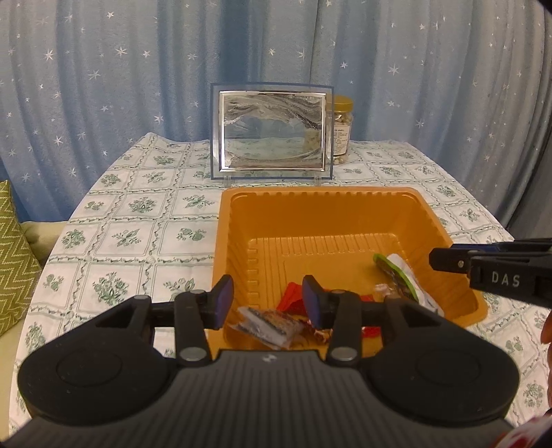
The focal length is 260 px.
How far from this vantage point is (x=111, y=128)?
0.583 m

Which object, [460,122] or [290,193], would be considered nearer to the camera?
[290,193]

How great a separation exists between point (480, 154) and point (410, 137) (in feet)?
1.881

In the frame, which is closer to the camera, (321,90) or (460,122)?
(321,90)

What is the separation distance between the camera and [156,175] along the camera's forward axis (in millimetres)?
462

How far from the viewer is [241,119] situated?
1.363ft

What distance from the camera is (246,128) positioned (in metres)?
0.421

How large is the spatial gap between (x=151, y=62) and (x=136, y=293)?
0.534 metres

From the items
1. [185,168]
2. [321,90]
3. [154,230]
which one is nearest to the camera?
[154,230]

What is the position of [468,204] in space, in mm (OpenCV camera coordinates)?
(418, -29, 418)

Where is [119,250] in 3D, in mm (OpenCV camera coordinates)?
(-204, 43, 308)

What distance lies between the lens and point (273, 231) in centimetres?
33.3

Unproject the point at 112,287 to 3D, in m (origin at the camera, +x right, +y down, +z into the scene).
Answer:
(-0.190, 0.085, 0.263)

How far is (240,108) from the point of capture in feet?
1.344

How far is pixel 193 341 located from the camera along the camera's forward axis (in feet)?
0.215

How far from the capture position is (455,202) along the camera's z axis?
425 mm

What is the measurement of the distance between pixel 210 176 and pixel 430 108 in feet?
2.503

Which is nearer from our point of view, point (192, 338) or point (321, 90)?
point (192, 338)

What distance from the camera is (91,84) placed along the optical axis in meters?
0.489

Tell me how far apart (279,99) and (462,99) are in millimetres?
736

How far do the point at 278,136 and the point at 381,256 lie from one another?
0.872 ft

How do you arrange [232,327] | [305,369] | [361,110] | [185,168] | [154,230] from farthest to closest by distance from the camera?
1. [361,110]
2. [185,168]
3. [154,230]
4. [232,327]
5. [305,369]

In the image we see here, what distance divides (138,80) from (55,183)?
494mm
